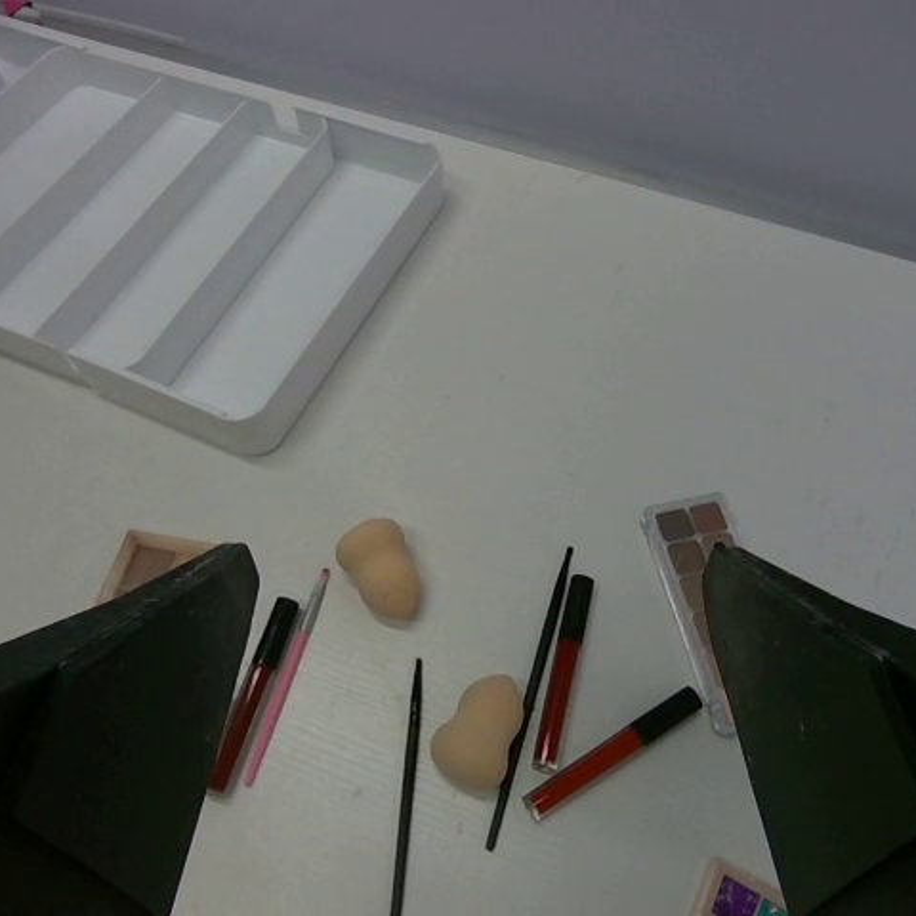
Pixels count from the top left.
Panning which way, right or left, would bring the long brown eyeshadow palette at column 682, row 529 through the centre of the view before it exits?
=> right
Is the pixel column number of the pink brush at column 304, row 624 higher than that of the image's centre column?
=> no
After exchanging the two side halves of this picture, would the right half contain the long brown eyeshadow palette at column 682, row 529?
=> no
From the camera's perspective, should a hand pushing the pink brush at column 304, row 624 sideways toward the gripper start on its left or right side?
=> left
